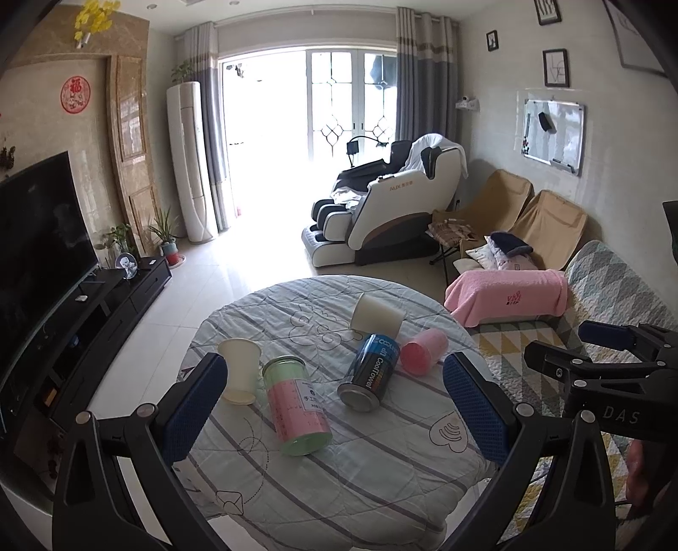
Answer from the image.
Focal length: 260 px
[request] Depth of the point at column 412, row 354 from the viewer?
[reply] 398 millimetres
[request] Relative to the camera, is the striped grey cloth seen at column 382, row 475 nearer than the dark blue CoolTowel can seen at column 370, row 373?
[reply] yep
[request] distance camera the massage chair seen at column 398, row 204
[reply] 1813 millimetres
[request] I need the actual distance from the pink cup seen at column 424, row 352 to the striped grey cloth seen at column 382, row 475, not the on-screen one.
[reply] 196 millimetres
